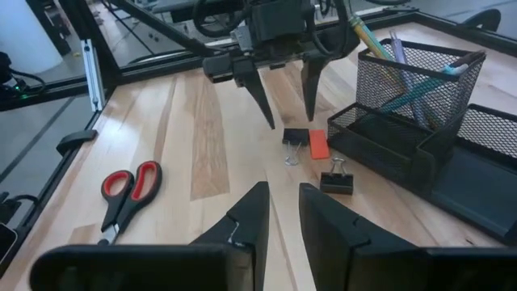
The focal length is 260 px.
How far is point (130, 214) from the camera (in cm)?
28.2
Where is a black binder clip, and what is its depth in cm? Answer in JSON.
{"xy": [336, 183], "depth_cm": 26.5}
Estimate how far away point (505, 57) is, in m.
0.431
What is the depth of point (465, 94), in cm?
25.0
